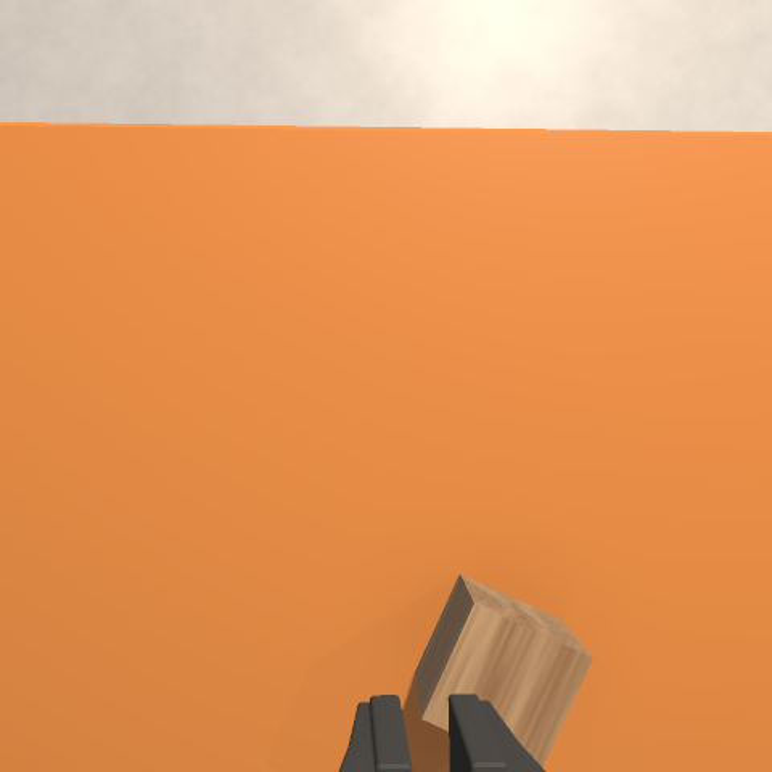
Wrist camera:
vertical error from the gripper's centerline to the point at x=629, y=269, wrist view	up by 0.109 m
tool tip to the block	0.126 m
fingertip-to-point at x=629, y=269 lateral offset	right by 0.095 m
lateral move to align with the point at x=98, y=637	left by 0.113 m
